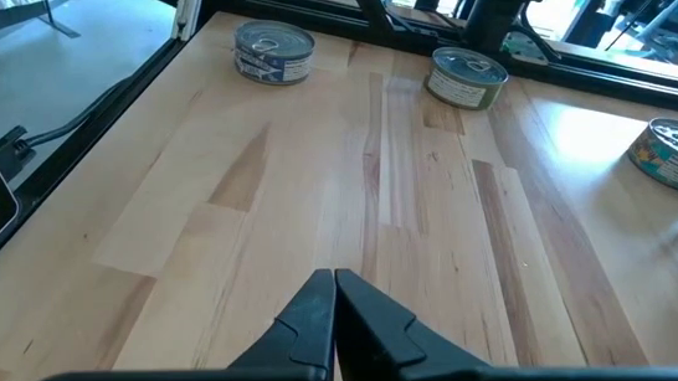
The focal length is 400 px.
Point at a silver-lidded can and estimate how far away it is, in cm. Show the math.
Pixel: (273, 46)
Edges: (235, 49), (311, 55)
Size in pixels = sqrt((311 - 235)**2 + (55 - 49)**2) = 76 px
True size ~ 7.9 cm
Depth = focal length * true size / size in pixels = 400 * 7.9 / 76 = 41.6 cm
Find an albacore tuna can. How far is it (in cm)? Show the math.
Pixel: (467, 80)
Edges: (433, 68), (499, 90)
Size in pixels = sqrt((499 - 433)**2 + (90 - 68)**2) = 70 px
True size ~ 7.5 cm
Depth = focal length * true size / size in pixels = 400 * 7.5 / 70 = 42.9 cm
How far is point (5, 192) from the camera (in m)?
0.229
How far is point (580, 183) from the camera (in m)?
0.381
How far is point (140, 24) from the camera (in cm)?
236.4
